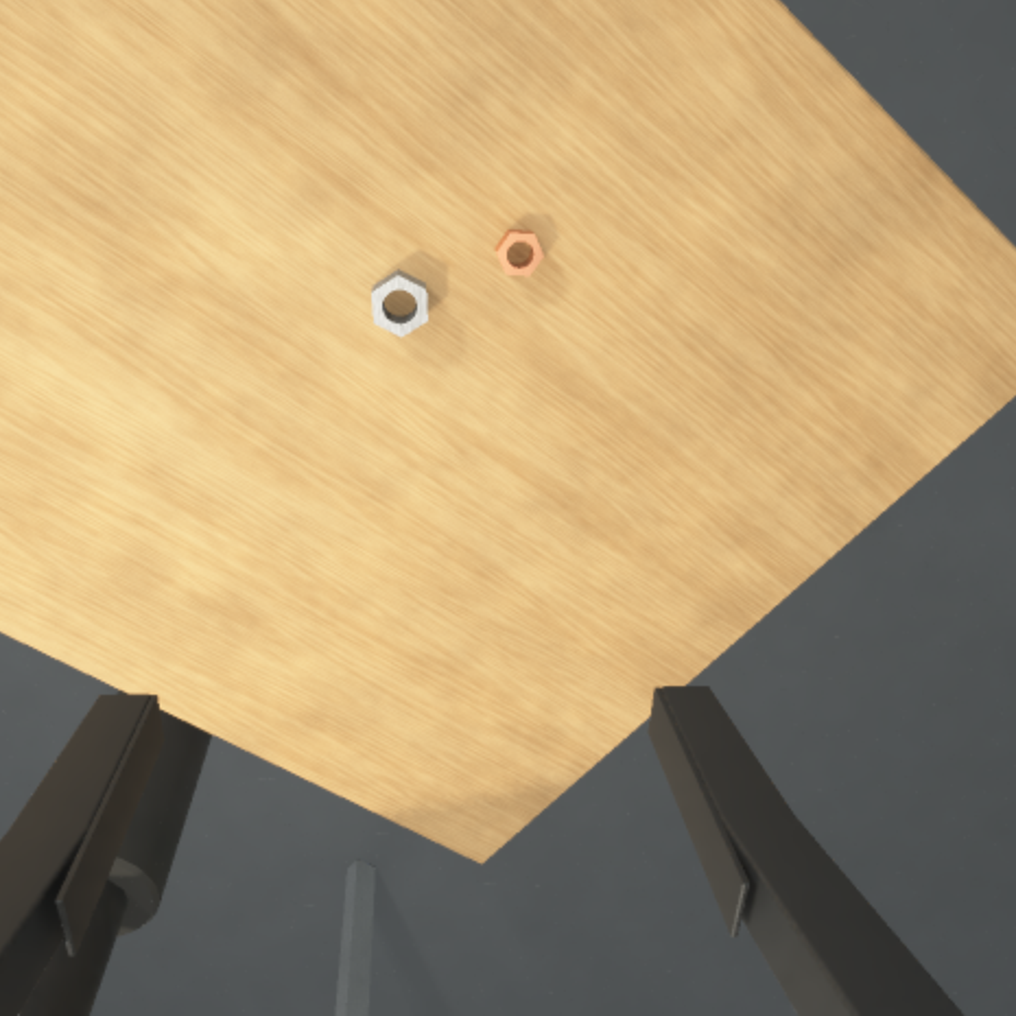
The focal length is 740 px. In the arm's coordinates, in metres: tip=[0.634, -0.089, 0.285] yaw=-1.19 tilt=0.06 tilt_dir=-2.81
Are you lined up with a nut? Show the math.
Nut: pixel (396, 322)
Where the gripper would land: (411, 308)
Error right in the image ≈ -0.007 m
Error up in the image ≈ -0.004 m
Image right, in the arm's axes = (cos(yaw), sin(yaw)) = (cos(-1.19), sin(-1.19)) = (0.372, -0.928)
Image up, in the arm's axes = (-sin(yaw), cos(yaw)) = (0.928, 0.372)
Move = error right * image right + error up * image up = -0.007 * (0.372, -0.928) + (-0.004) * (0.928, 0.372) = (-0.006, 0.005) m
Target = tip + move = (0.634, -0.089) + (-0.006, 0.005) = (0.628, -0.084) m
Distance to move = sqrt((-0.006)^2 + 0.005^2) = 0.008 m
Lined up (within 0.02 m)? 0.008 < 0.02, so yes
